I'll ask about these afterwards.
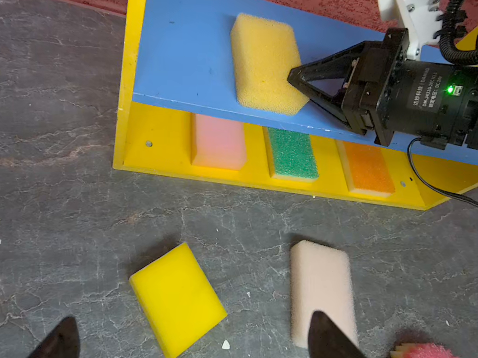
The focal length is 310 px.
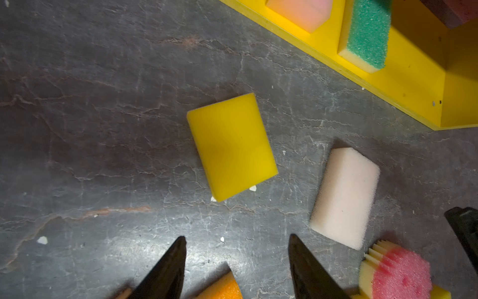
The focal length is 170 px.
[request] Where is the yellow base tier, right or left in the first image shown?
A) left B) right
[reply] A
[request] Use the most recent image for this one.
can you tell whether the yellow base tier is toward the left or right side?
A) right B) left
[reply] A
